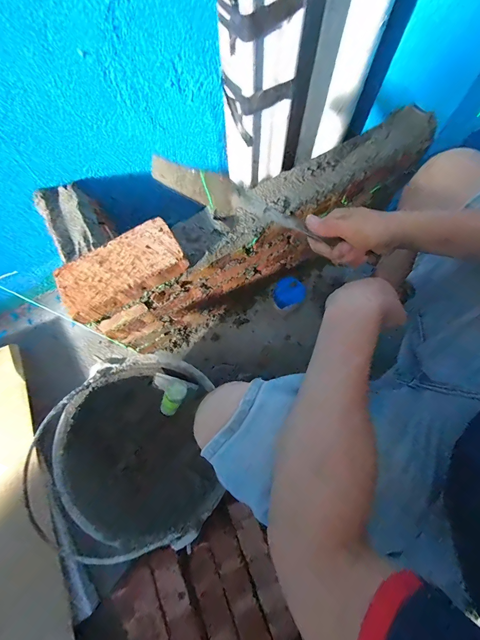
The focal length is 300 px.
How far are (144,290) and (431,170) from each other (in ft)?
1.687

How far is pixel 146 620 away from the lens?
0.483 metres

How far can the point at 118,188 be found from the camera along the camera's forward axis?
0.615 meters

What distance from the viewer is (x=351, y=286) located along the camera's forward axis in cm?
34.7

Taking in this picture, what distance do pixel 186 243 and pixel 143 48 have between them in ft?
1.041

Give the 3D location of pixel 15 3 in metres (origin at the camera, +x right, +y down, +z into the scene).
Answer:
(-0.284, -0.400, 0.374)

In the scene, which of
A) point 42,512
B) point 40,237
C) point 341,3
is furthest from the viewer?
point 40,237

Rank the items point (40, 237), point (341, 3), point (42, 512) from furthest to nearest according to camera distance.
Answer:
point (40, 237)
point (341, 3)
point (42, 512)

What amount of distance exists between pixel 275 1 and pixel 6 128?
1.472ft

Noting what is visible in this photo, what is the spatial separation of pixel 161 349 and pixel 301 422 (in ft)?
1.981

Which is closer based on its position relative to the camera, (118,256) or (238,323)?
(118,256)

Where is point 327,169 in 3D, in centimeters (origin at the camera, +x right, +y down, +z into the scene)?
(17.7, -30.7, 60.2)

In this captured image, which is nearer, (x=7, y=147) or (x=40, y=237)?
(x=7, y=147)

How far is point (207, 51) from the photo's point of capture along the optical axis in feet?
1.765

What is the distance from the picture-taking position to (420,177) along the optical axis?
1.617ft

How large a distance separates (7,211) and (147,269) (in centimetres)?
37.0

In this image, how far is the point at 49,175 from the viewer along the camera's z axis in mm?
582

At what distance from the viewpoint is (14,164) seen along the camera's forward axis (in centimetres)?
53.5

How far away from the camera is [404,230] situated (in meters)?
0.395

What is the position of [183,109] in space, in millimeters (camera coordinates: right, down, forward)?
(-116, -434, 609)

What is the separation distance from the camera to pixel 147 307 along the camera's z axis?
1.920ft

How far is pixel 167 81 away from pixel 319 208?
0.373 meters

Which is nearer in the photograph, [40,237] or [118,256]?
[118,256]
